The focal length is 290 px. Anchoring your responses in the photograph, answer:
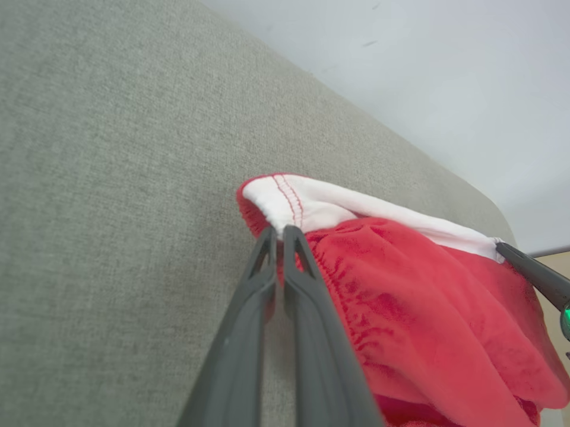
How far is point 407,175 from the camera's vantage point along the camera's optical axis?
0.29 metres

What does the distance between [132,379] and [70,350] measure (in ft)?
0.07

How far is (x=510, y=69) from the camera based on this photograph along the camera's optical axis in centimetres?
40.5

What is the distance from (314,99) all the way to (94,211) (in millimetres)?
186

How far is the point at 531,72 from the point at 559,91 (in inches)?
3.08

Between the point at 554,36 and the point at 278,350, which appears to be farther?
the point at 554,36

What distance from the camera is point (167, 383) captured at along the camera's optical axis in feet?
0.34

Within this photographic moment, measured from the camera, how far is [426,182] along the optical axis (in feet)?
1.04

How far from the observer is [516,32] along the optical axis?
354 mm

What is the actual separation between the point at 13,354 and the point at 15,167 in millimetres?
60

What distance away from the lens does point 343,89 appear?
0.44 metres

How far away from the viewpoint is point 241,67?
190 millimetres

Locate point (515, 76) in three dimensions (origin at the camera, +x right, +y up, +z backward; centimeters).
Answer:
(33.8, 20.1, -41.6)

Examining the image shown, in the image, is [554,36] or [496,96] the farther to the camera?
[496,96]

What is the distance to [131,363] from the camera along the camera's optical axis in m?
0.10

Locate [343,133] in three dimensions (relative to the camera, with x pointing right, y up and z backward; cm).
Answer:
(4.8, 6.6, -24.1)

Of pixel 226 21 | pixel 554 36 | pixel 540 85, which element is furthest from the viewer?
pixel 540 85

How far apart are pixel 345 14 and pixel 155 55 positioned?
0.938ft

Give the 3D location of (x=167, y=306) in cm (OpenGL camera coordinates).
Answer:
(-4.5, -3.5, -11.0)

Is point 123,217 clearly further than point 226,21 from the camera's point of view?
No

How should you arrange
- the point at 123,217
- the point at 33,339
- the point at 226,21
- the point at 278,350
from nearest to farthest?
the point at 33,339 < the point at 123,217 < the point at 278,350 < the point at 226,21

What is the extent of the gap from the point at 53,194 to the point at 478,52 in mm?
491

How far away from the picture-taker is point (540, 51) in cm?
37.7
